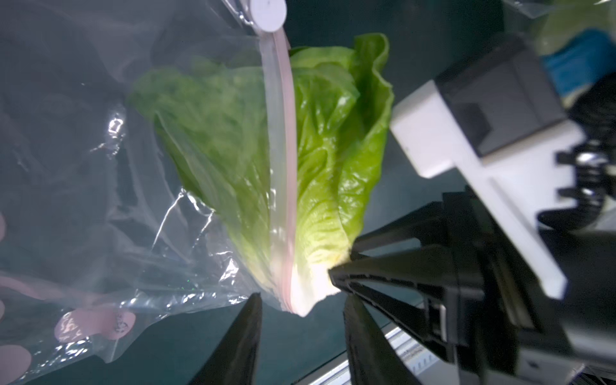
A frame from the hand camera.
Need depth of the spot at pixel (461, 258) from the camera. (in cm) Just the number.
10.6
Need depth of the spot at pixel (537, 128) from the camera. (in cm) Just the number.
6.8
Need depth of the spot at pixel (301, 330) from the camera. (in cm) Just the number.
25.6
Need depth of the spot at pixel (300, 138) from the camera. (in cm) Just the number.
9.9
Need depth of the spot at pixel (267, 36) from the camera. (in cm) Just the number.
8.5
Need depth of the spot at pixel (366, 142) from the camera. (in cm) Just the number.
9.3
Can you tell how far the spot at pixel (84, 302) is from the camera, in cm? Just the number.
16.8
